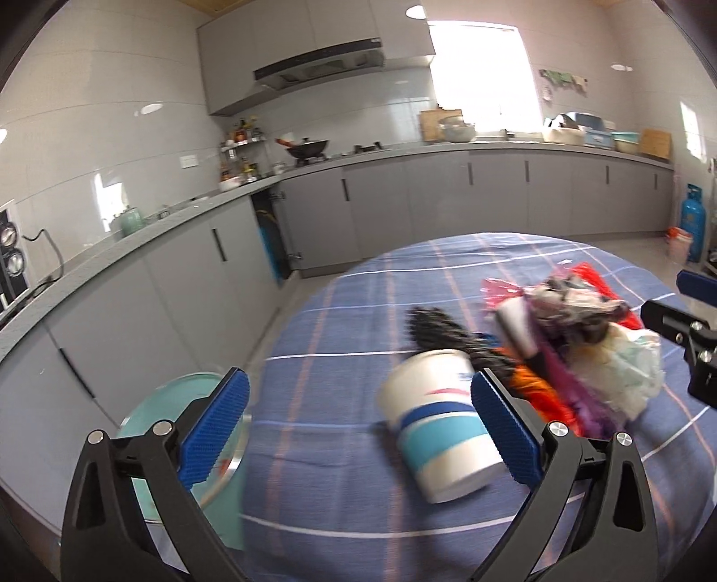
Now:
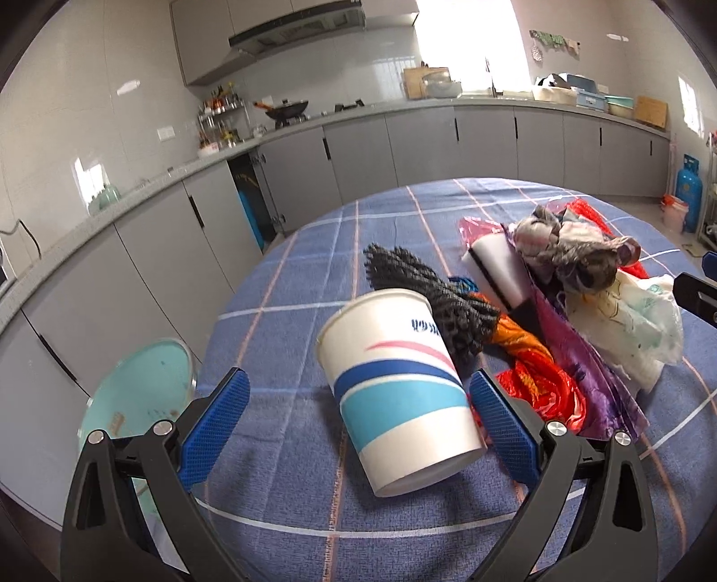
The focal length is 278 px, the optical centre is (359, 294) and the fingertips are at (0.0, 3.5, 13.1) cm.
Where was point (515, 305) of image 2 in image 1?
[528, 357]
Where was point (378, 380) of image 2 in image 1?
[431, 418]
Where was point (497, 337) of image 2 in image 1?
[514, 383]
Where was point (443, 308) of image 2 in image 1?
[475, 362]
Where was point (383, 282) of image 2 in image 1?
[423, 337]
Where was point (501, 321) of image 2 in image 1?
[517, 370]
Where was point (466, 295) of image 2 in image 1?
[491, 350]
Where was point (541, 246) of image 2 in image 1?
[551, 310]
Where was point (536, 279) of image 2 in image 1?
[546, 336]
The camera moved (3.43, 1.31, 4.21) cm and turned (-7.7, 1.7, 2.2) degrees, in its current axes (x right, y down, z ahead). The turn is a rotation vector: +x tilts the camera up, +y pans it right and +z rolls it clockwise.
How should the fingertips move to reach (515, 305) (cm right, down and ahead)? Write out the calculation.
Same point in image 1: (528, 357)
Lens distortion: too large to triangulate
Estimated depth: about 16.8 cm
Right of the camera: about 10.6 cm
Down from the camera: about 0.8 cm
From the fingertips = (right, down, depth) - fingertips = (10.6, 0.8, 16.8) - (0.0, 3.5, 13.1) = (10.6, -2.7, 3.7) cm
Between the fingers? no
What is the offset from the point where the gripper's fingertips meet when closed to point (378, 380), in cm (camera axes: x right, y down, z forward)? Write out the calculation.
Same point in image 1: (431, 418)
Lens distortion: too large to triangulate
Estimated depth: about 10.5 cm
Right of the camera: about 0.7 cm
Down from the camera: about 3.4 cm
From the fingertips = (right, down, depth) - fingertips = (0.7, 3.4, 10.5) - (0.0, 3.5, 13.1) = (0.7, -0.1, -2.6) cm
Between the fingers? yes
